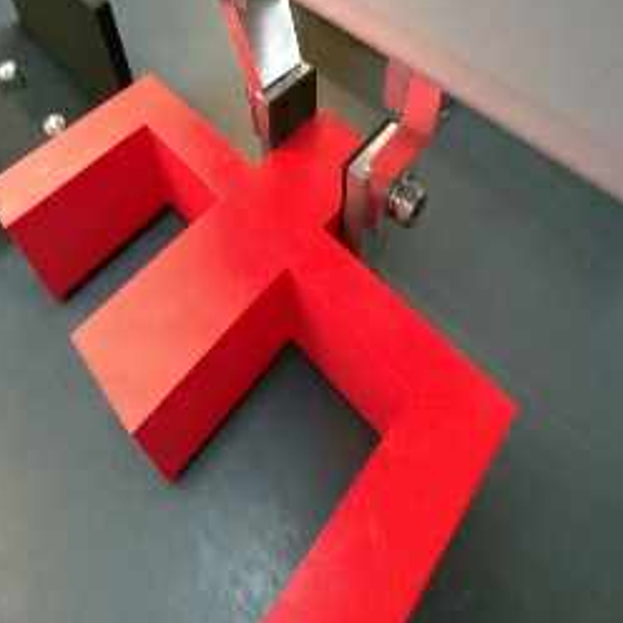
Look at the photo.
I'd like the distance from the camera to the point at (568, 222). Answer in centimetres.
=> 16.0 centimetres.
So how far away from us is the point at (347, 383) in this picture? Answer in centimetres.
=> 12.7 centimetres.
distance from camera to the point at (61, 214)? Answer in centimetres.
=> 14.2 centimetres.
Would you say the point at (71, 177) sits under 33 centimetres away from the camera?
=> Yes.
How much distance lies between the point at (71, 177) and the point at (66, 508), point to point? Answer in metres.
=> 0.086 metres.
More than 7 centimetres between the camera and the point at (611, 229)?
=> Yes.
